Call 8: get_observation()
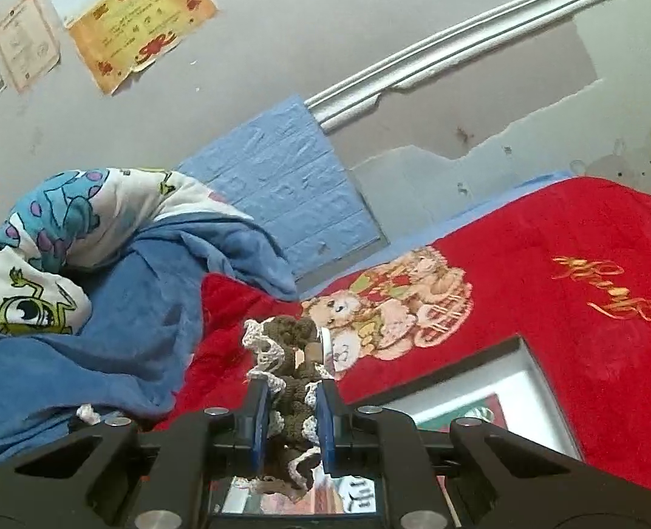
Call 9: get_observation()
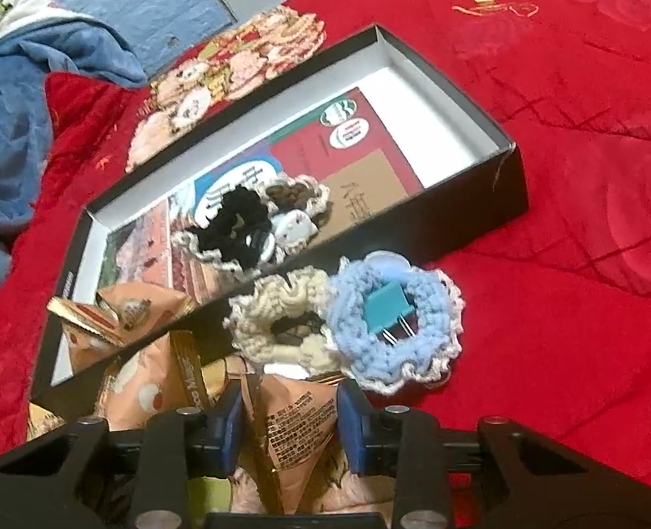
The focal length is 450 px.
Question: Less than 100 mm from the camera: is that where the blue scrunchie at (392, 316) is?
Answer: no

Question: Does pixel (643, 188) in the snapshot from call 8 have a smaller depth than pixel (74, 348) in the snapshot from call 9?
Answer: no

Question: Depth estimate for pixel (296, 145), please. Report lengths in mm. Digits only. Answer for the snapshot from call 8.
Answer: 1032

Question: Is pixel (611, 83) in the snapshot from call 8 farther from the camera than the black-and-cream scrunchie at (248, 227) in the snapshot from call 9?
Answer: yes

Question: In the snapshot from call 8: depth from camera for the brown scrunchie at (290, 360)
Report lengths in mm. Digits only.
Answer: 150

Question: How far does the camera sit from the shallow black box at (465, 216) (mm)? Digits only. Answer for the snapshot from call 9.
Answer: 198

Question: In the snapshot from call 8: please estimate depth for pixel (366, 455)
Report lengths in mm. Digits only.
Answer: 92

